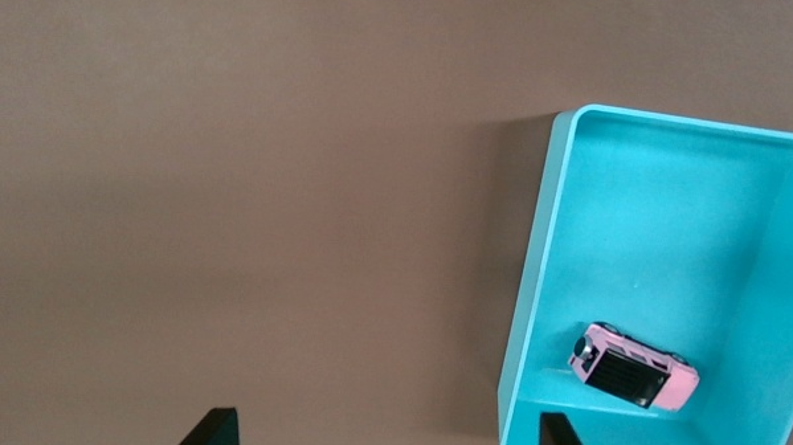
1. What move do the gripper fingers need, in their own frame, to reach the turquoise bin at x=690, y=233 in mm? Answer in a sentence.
From the current fingertip position, the turquoise bin at x=690, y=233 is reached by moving 263 millimeters right, 25 millimeters up and 320 millimeters forward.
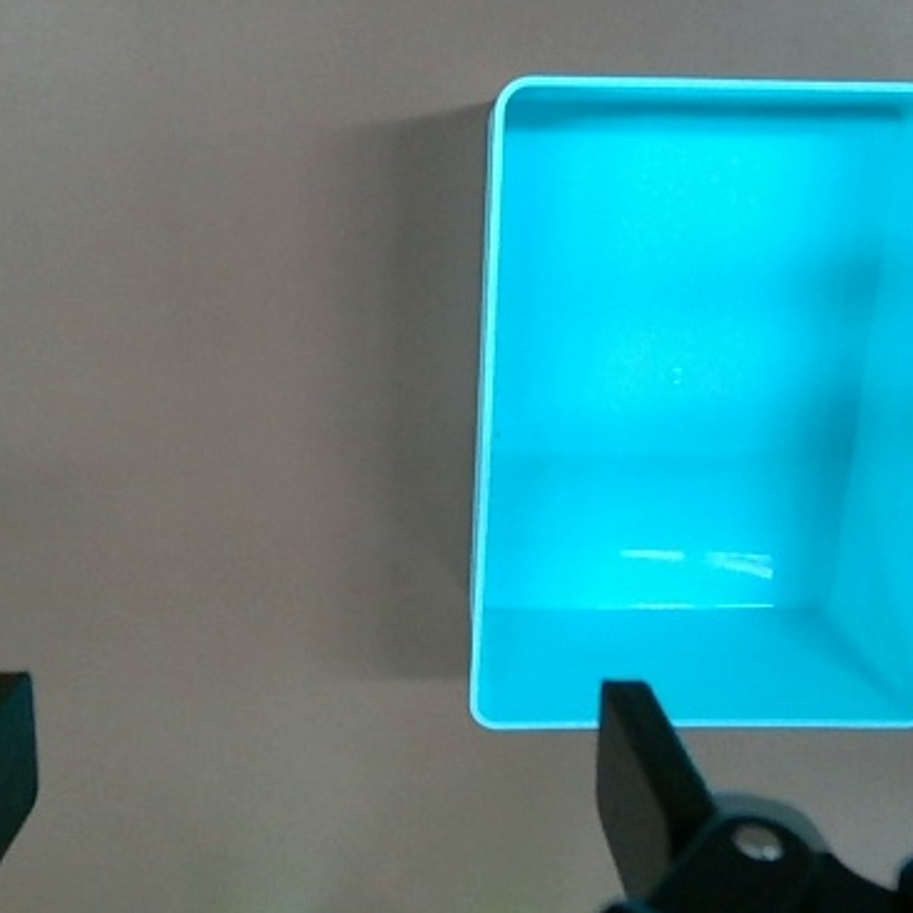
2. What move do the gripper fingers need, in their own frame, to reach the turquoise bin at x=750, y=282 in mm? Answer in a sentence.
From the current fingertip position, the turquoise bin at x=750, y=282 is reached by moving 213 millimeters right, 54 millimeters up and 371 millimeters forward.
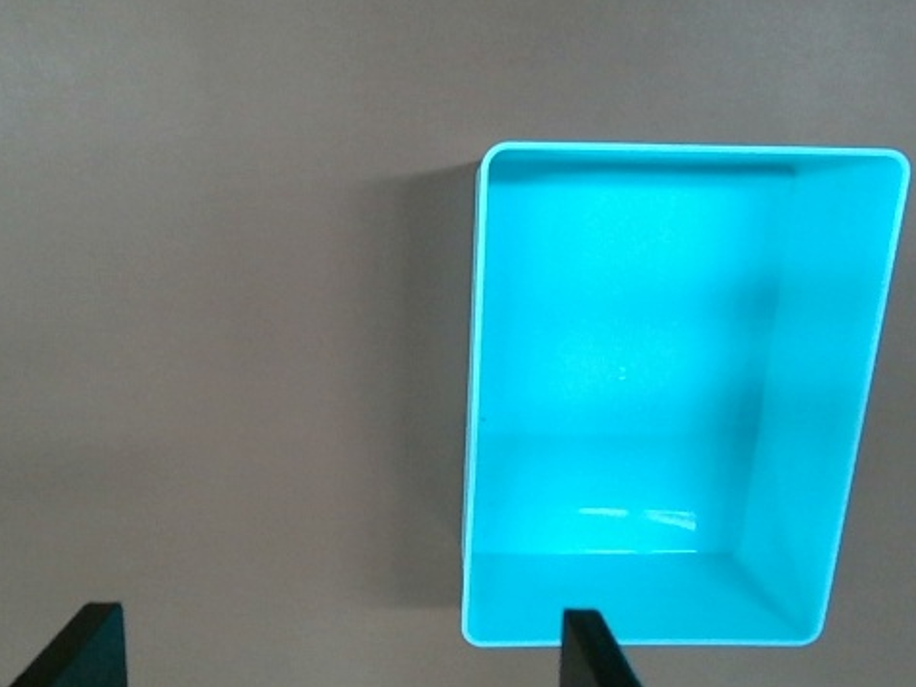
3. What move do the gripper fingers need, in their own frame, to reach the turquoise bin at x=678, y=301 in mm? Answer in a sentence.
From the current fingertip position, the turquoise bin at x=678, y=301 is reached by moving 213 millimeters right, 54 millimeters up and 371 millimeters forward.
